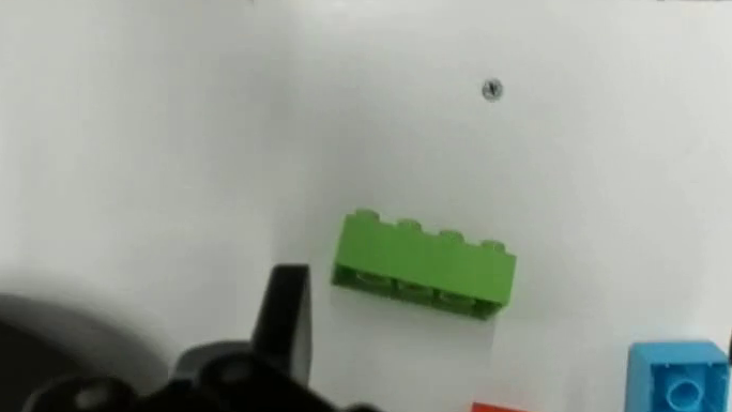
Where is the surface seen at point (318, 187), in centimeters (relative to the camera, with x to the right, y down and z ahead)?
(-1.8, -0.7, 30.0)

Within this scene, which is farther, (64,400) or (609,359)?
(609,359)

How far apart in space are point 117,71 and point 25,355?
11.6cm

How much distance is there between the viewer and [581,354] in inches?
12.02

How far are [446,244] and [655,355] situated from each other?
0.314ft

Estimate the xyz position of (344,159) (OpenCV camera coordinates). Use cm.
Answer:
(-0.8, -1.7, 29.8)

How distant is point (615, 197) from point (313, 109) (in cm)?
11.9

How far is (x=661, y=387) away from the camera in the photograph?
301mm

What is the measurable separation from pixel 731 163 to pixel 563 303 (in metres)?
0.081

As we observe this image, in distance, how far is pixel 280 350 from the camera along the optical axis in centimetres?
12.3

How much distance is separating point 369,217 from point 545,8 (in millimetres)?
99

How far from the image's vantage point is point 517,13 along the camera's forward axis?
28.8cm

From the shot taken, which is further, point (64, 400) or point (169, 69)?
point (169, 69)

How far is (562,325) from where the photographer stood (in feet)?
0.997

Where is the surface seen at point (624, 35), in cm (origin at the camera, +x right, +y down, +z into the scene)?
(9.4, -6.1, 28.8)

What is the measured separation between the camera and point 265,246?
30.5 centimetres

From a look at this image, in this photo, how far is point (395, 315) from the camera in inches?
12.06

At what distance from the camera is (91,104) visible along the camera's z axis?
300 millimetres

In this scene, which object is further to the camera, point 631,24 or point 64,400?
point 631,24

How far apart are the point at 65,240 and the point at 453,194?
15.2 cm

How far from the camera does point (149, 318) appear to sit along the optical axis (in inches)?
12.24
